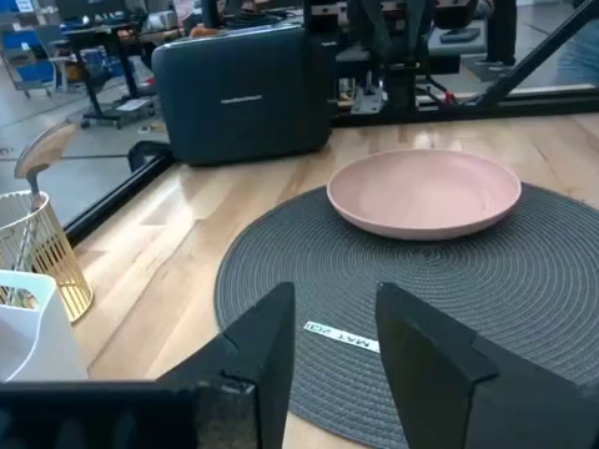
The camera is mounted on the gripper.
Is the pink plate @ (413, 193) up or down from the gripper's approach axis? down
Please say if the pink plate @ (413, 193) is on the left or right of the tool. right
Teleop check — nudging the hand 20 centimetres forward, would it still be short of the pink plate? yes
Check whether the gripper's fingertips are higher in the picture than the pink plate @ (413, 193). no
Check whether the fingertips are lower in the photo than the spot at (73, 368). no
